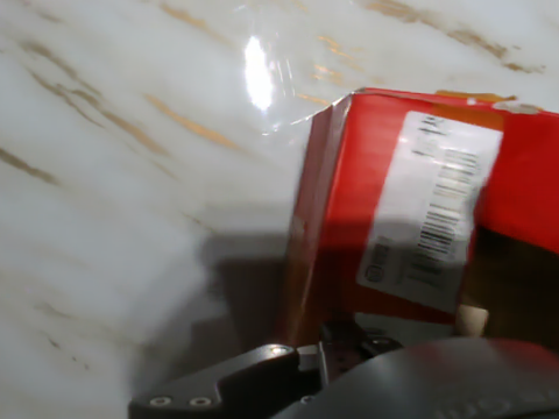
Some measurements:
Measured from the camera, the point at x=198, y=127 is 14.0 in away.
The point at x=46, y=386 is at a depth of 14.5 in.
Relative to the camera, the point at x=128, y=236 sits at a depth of 14.2 in.
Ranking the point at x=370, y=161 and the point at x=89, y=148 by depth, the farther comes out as the point at x=89, y=148.
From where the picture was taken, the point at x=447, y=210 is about 8.4 in away.
